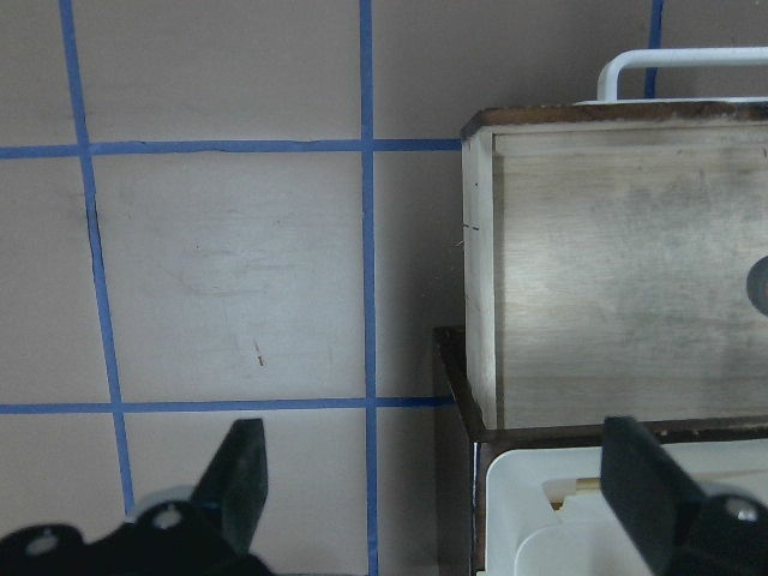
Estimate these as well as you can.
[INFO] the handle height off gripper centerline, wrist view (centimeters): 14.2 up
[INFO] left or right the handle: right
